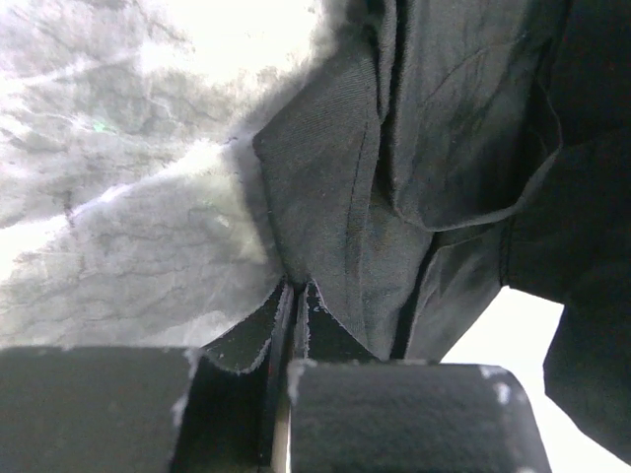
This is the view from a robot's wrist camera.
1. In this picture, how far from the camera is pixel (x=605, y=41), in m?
0.20 m
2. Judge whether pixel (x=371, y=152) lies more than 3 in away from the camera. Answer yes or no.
yes
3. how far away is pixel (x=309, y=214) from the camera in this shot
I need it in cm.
14 cm
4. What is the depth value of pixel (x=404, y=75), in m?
0.13 m
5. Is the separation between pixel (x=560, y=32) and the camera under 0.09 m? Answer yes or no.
no
